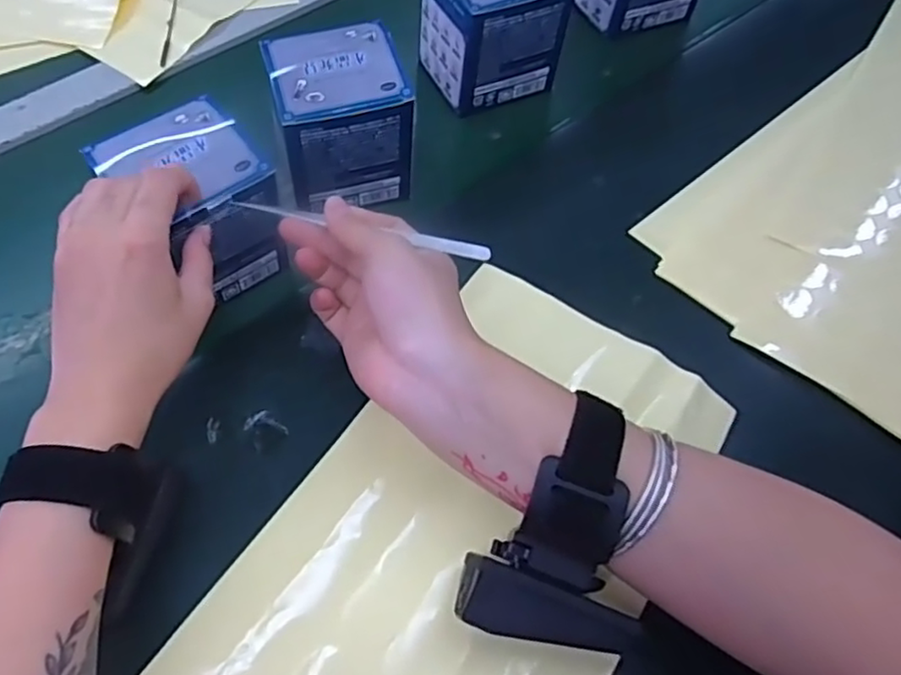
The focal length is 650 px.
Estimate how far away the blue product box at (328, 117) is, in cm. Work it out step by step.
Opposite edges: (325, 30), (364, 207)
Real span ≈ 12.0 cm
Apparent span = √((364 − 325)² + (207 − 30)²) = 181 px
Distance = focal length × real span ÷ apparent span = 650 × 12.0 ÷ 181 = 43.1 cm
